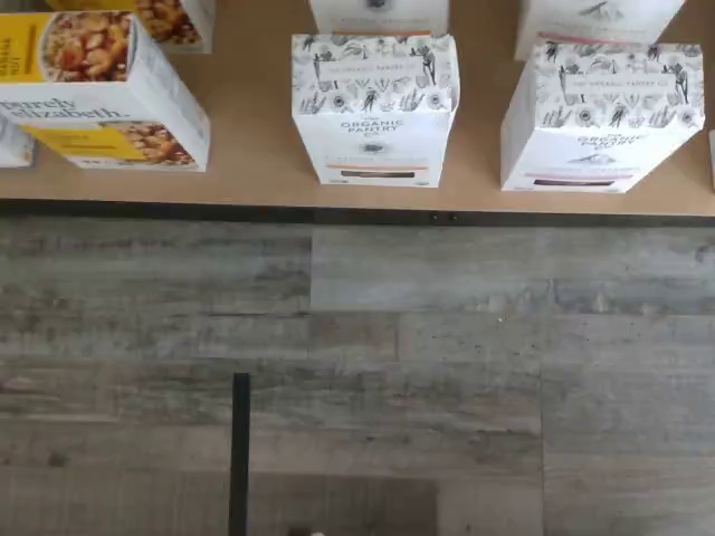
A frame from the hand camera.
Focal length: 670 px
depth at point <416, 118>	51.0 centimeters
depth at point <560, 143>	52.2 centimeters
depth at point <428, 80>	49.5 centimeters
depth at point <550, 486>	69.1 centimeters
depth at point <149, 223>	76.4 centimeters
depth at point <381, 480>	70.4 centimeters
